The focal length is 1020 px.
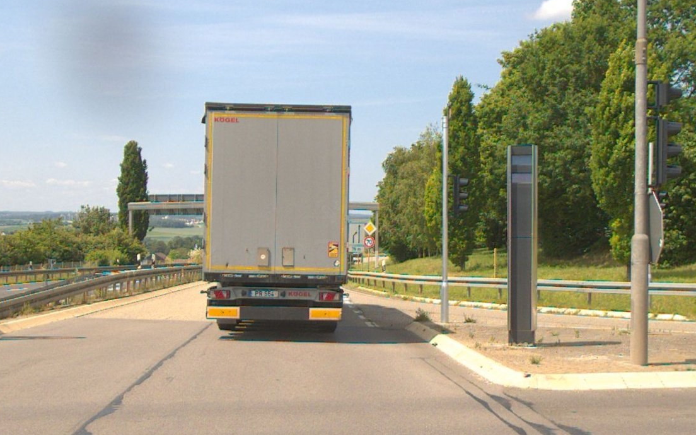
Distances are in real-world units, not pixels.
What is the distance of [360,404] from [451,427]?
1593mm

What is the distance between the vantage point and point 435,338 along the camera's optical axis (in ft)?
61.0

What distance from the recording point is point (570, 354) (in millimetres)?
14446

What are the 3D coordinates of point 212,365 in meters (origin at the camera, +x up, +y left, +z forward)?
(-1.92, 1.83, 13.67)

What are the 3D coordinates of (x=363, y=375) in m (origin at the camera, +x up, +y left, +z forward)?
(-1.92, -0.19, 12.93)

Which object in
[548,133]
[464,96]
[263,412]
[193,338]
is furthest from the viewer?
[464,96]

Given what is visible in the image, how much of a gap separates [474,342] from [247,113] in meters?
5.27

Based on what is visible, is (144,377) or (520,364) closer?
(144,377)

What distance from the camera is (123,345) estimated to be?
16.1 metres

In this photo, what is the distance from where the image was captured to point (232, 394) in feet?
35.8

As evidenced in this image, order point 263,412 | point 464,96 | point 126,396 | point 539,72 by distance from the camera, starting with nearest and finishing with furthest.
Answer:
1. point 263,412
2. point 126,396
3. point 539,72
4. point 464,96

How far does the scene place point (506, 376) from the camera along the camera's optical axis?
40.8 ft

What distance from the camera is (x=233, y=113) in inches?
681

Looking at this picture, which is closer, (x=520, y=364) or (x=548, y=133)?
(x=520, y=364)

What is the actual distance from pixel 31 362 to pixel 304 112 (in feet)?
25.6

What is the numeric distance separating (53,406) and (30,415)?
536 mm

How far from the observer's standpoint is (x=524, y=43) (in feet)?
191

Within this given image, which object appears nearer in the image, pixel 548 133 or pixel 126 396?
pixel 126 396

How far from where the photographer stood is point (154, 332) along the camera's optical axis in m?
19.1

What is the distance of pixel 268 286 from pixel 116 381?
357 inches

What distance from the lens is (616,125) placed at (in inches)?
1376

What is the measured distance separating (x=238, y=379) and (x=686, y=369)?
220 inches

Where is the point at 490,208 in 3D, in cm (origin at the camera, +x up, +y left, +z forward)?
(50, -835, 6026)
